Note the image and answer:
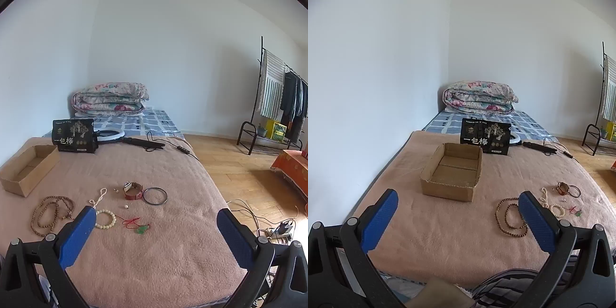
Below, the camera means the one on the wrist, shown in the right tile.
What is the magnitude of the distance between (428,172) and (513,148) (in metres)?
0.490

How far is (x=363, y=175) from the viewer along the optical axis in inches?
16.46

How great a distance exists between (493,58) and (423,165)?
165.7 cm

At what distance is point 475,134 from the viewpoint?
68.2 cm

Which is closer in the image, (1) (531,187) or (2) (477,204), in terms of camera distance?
(2) (477,204)

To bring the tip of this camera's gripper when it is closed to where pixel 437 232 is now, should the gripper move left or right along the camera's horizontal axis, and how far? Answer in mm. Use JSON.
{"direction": "left", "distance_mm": 55}

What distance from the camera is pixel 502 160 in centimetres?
64.5

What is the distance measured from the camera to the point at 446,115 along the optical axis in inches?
53.37

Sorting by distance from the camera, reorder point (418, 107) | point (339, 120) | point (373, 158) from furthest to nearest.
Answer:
1. point (418, 107)
2. point (373, 158)
3. point (339, 120)

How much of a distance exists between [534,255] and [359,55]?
0.733 meters

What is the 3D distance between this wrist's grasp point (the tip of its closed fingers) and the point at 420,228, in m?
0.275

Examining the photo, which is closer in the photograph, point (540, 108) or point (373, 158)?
point (373, 158)

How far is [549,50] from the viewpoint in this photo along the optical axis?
134.1 centimetres

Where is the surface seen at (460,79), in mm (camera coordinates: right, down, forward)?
(-10, -952, 1688)

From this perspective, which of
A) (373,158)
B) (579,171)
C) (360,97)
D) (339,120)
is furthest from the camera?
(579,171)

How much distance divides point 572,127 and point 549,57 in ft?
3.760

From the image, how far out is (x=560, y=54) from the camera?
52.47 inches

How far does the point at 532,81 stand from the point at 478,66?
2.461 ft

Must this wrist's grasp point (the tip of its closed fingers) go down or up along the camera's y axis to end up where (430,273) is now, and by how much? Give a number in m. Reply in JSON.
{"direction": "down", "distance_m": 0.222}

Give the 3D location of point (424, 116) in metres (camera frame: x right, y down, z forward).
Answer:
(-0.271, -0.268, 1.005)

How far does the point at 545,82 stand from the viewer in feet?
5.199

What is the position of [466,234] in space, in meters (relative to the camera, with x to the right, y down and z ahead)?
(0.012, 0.201, 0.327)

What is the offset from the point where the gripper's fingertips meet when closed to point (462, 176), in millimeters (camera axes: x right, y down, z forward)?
(6, 51, 390)

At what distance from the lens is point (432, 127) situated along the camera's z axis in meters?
1.014

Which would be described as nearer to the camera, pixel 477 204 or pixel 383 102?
pixel 477 204

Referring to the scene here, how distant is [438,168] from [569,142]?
211.4 cm

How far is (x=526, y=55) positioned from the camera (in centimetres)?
144.5
